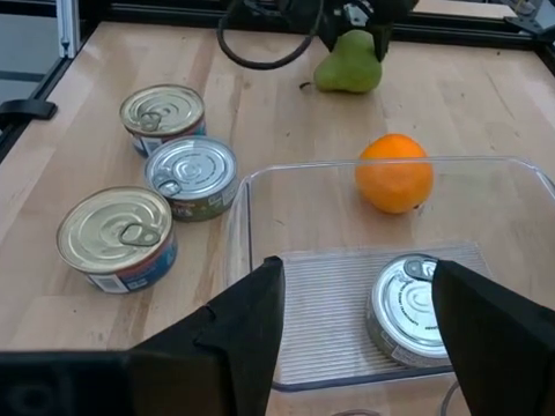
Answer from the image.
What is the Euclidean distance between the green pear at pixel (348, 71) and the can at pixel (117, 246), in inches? ~13.1in
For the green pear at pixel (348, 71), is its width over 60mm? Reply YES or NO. YES
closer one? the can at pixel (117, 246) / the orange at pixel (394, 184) The can is in front.
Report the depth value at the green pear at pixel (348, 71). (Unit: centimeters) Its depth is about 46.8cm.
